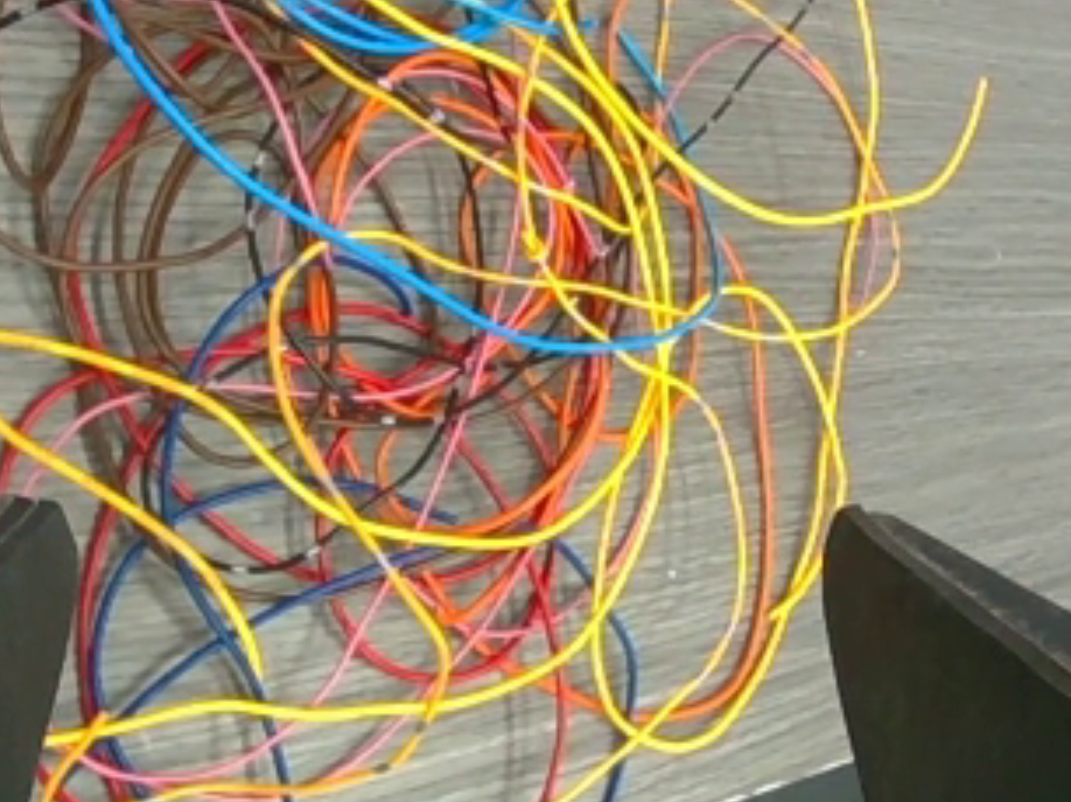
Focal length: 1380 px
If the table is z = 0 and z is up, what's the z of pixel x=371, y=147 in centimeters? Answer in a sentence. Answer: Measured up from the table, pixel x=371, y=147 is at 0.0cm.
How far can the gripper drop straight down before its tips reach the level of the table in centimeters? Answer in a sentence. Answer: The fingertips are 11.5cm off the table.
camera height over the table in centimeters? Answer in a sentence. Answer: The lens's height over the table is 23.9cm.
